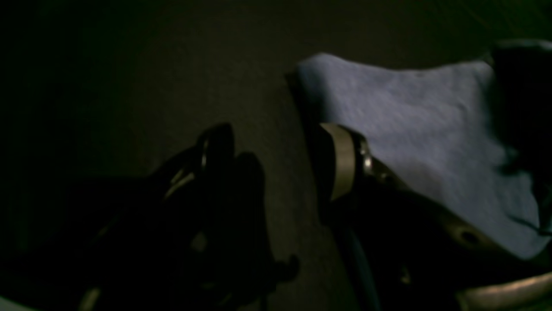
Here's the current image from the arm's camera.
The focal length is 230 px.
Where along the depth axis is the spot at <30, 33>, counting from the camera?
15.4 cm from the camera.
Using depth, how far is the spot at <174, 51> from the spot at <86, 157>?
About 9.8 cm, straight-line.
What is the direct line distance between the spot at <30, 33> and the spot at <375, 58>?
They're about 28.5 cm apart.
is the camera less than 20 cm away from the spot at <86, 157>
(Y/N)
Y
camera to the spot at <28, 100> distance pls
The depth is 14.0 cm.
